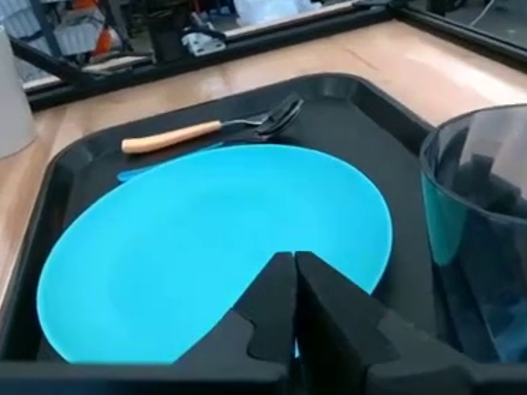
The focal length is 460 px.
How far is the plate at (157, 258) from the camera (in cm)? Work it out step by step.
Real size: about 19.7 cm
Opposite edges: (38, 309), (376, 188)
Apparent size = sqrt((376 - 38)^2 + (309 - 188)^2) = 359 px
Depth = focal length * real size / apparent size = 460 * 19.7 / 359 = 25.2 cm
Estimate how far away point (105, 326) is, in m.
0.234
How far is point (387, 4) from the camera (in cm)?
58.2
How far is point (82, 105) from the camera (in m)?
0.527
